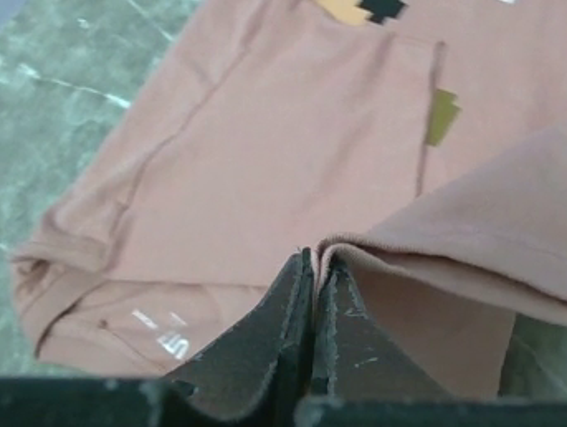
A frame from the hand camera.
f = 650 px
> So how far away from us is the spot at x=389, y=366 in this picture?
8.5 cm
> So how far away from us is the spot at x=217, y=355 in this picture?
9.1 cm
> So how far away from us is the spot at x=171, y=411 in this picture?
4.0 cm
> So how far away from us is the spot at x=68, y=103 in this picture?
51.1 cm
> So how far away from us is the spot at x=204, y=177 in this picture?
41.6 cm
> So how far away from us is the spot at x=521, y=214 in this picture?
20.7 cm
